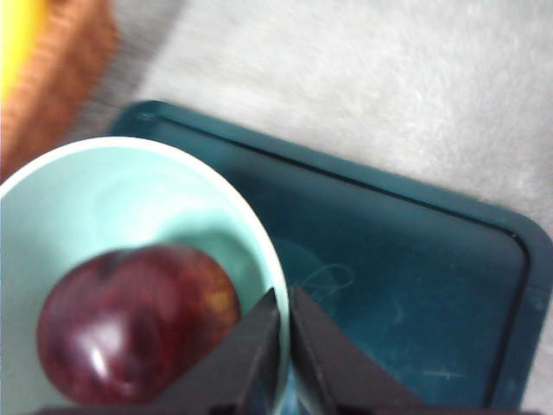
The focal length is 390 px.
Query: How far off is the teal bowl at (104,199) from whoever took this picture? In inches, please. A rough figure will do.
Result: roughly 6 in
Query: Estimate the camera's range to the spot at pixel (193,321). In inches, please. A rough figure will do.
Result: roughly 5 in
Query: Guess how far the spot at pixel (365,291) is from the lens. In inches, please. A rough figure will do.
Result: roughly 8 in
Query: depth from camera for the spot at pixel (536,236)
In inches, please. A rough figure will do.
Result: roughly 8 in
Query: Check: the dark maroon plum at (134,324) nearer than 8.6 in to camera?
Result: yes
